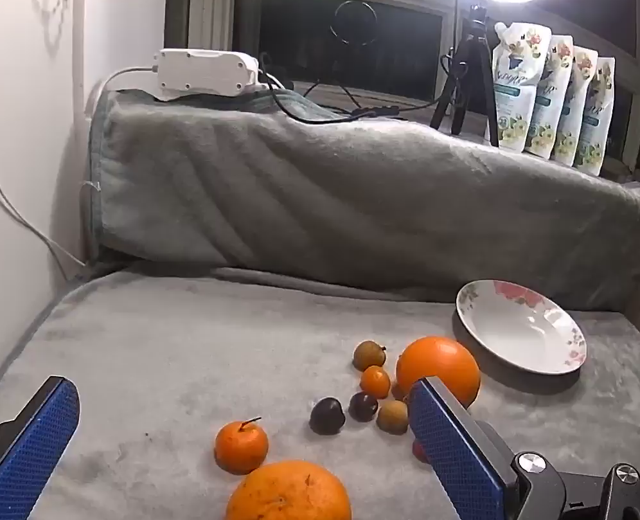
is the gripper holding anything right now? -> no, the gripper is open and doesn't appear to be holding anything.
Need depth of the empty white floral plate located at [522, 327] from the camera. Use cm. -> About 44.7 cm
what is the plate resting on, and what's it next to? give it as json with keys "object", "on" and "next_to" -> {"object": "plate", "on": "grey cloth", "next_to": "large orange fruit"}
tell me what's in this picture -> an open gripper with blue pads faces a grey cloth-covered surface with assorted fruit and a floral plate, while a white power strip, a black stand and some upright pouches sit along the back by a window.
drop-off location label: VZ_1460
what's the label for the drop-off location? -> the drop-off location label is VZ_1460.
